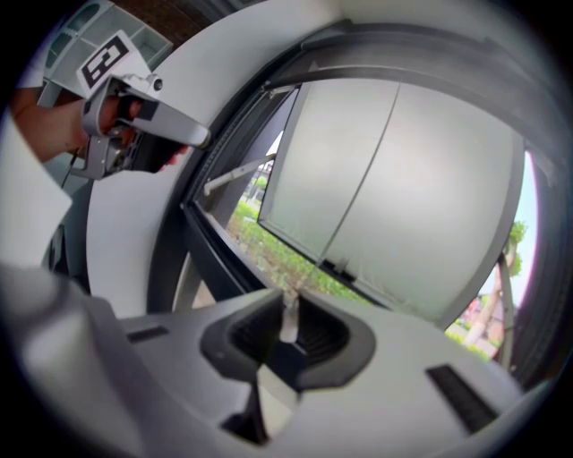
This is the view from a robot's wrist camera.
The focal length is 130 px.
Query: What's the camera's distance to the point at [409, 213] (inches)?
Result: 11.8
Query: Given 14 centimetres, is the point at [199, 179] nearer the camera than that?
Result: No.
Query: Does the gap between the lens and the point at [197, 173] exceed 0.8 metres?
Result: No.
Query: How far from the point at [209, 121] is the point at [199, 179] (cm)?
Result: 19.9
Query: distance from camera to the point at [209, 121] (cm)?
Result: 32.9
